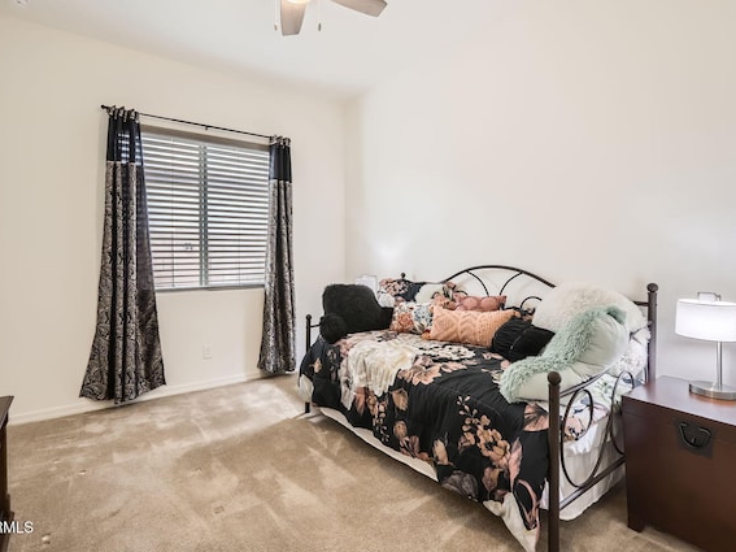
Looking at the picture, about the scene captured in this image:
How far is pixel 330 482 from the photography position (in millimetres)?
2003

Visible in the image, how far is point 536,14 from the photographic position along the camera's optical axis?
254cm

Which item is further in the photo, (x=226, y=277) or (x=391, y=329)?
(x=226, y=277)

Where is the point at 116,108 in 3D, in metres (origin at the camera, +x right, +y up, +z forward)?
(-1.87, 1.24, 2.89)

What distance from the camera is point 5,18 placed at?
2.59 meters

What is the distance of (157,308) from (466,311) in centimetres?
243

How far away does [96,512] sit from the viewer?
175 cm

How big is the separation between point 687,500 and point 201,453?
2291 millimetres

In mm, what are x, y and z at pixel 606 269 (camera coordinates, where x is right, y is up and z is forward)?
(1344, 37, 2278)

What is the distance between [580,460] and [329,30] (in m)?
2.98

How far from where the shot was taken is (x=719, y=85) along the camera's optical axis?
1874 millimetres

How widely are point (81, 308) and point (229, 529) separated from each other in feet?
7.04

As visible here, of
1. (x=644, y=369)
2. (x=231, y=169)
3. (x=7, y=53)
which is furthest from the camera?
(x=231, y=169)

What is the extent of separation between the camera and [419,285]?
3.19 metres

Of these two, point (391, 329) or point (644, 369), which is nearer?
point (644, 369)

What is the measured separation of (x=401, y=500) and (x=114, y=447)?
5.75ft

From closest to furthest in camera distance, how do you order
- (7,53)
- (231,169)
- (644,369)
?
(644,369), (7,53), (231,169)

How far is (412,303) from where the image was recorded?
3.00m

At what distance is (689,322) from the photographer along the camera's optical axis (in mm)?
1685

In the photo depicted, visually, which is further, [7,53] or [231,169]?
[231,169]

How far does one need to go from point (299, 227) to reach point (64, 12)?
2.29 metres

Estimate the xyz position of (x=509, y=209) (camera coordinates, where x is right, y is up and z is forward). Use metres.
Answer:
(0.97, 0.46, 2.76)

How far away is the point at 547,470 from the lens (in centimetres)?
146
